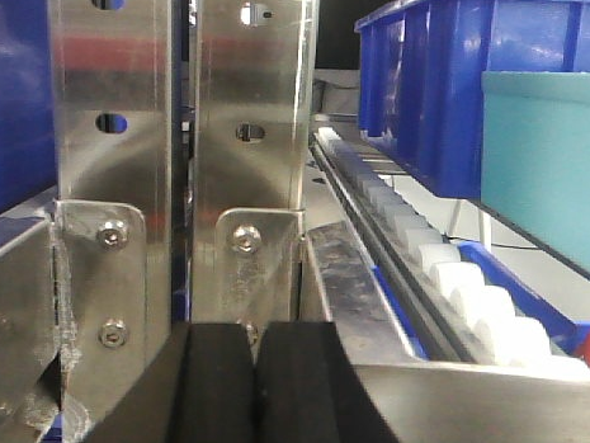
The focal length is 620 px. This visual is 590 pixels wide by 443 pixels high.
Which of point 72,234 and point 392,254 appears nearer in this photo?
point 72,234

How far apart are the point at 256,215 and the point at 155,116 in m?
0.060

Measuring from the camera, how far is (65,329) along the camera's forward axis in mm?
284

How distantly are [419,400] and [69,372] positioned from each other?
19.4 centimetres

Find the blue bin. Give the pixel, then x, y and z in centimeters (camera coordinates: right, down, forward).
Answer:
[580, 173], at (15.9, -2.8, 36.6)

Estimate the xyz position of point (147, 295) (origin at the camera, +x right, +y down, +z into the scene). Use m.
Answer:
(-0.064, 0.032, 0.272)

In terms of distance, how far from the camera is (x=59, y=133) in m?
0.259

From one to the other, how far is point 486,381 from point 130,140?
0.153m

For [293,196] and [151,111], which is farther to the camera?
[293,196]

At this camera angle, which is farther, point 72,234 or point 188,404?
point 72,234

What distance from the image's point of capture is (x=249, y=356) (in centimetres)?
10.3

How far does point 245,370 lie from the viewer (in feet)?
0.325

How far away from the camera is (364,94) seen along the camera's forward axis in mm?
906

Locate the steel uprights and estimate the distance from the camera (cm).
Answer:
(146,85), 22.9 cm

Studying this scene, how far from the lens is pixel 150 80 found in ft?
0.750

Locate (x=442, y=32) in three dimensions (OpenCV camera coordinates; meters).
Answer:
(0.119, -0.154, 0.515)

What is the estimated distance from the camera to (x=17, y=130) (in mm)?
325

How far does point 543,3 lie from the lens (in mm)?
486

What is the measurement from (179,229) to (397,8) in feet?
1.457
